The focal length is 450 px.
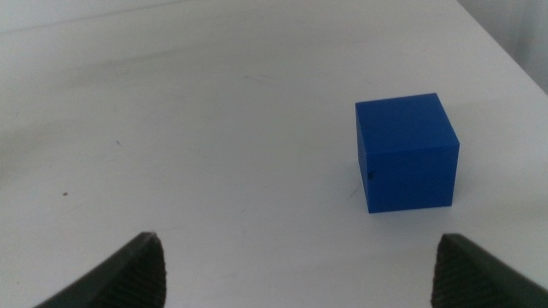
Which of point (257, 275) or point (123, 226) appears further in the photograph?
point (123, 226)

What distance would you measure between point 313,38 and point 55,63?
11.73 inches

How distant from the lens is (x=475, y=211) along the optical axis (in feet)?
0.88

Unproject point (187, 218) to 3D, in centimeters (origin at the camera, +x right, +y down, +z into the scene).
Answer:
(-5.8, 4.4, 30.3)

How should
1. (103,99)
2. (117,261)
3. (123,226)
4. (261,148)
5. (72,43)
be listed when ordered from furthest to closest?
(72,43), (103,99), (261,148), (123,226), (117,261)

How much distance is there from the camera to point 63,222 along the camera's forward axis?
1.047ft

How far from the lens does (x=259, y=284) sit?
0.26m

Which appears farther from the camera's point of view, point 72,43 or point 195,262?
point 72,43

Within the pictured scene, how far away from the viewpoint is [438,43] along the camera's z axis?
1.387 feet

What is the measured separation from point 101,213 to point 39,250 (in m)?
0.04

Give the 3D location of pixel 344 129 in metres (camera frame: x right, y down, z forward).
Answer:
(0.055, -0.019, 0.347)

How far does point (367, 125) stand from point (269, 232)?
0.295ft

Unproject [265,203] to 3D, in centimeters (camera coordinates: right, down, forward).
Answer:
(-0.6, 3.4, 30.2)

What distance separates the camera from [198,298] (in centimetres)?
25.5

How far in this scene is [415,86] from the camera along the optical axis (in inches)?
14.78

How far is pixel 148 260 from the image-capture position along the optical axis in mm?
105

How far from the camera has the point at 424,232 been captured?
0.26 metres

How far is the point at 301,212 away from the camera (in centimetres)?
29.1

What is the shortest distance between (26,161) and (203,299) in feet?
0.74

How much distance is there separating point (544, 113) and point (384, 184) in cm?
15.1

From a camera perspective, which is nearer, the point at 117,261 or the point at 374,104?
the point at 117,261

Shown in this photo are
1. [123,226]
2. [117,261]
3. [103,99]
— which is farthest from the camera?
[103,99]

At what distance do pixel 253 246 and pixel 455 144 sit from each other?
13.1 cm
